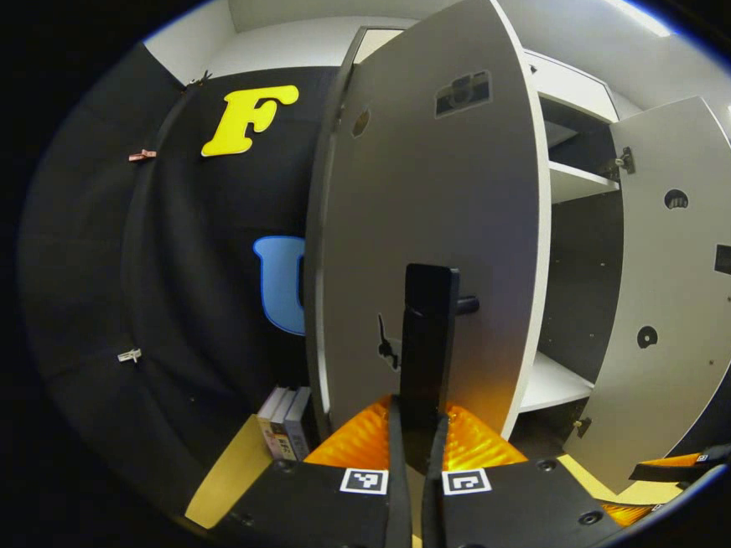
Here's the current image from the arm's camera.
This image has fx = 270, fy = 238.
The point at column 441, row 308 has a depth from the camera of 0.10 m.
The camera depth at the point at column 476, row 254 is 0.13 m.
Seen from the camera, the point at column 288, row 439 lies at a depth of 0.46 m.
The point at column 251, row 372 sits 0.68 m from the camera.
